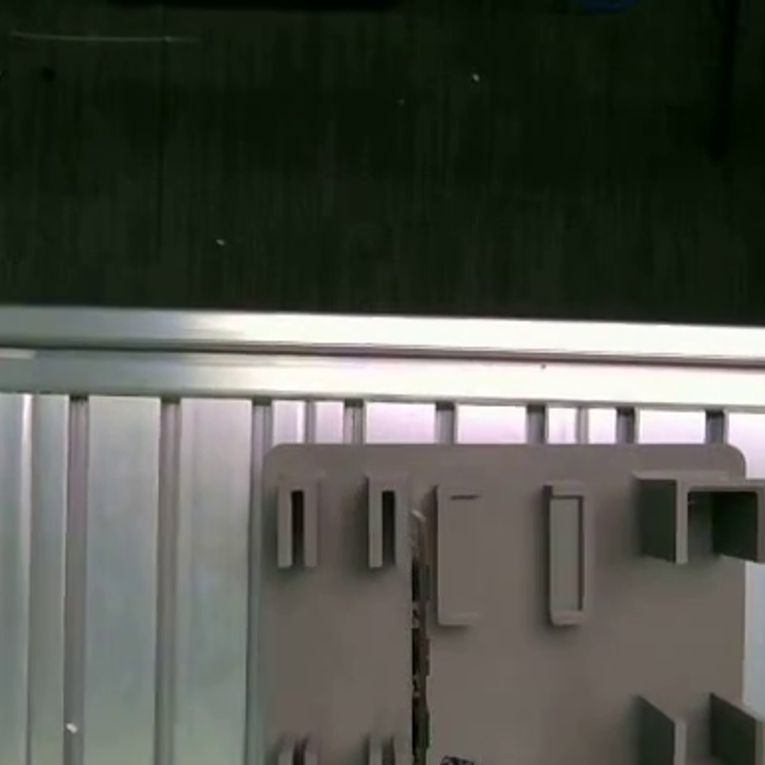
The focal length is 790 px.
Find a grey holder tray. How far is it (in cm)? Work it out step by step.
Pixel: (585, 613)
Edges: (262, 670), (742, 670)
Span in pixels = 742 - 262 = 480 px
Actual span ≈ 20.8 cm
Distance = focal length × actual span / span in pixels = 790 × 20.8 / 480 = 34.2 cm
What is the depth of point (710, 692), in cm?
33.9
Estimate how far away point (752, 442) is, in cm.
34.6
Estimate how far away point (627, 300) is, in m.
1.17
